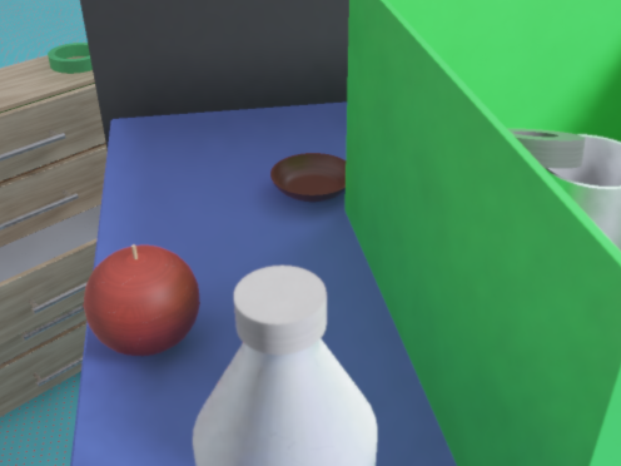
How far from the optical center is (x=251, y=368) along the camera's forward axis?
9.75 inches

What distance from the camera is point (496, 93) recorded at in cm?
64.1

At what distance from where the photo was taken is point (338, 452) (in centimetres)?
25.5

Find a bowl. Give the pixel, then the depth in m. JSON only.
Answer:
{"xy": [309, 177], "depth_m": 0.726}

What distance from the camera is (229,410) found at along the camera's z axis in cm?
25.4

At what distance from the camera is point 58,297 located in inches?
53.29

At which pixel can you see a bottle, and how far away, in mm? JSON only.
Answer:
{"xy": [286, 456], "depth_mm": 248}

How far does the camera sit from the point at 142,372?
1.688 ft

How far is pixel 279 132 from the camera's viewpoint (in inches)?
32.11

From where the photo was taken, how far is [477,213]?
0.37 meters
